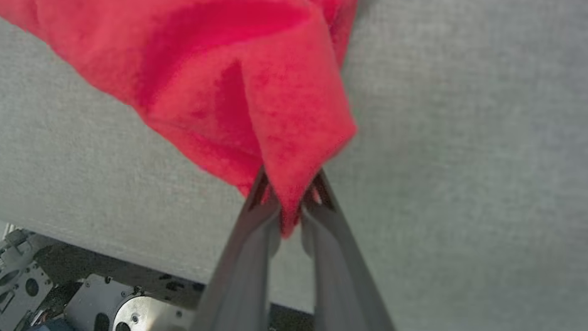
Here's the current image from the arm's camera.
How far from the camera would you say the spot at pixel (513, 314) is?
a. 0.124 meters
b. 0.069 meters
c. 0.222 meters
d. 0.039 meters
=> a
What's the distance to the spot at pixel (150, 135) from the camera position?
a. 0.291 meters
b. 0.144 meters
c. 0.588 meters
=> b
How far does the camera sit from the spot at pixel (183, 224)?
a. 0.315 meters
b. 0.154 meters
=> b
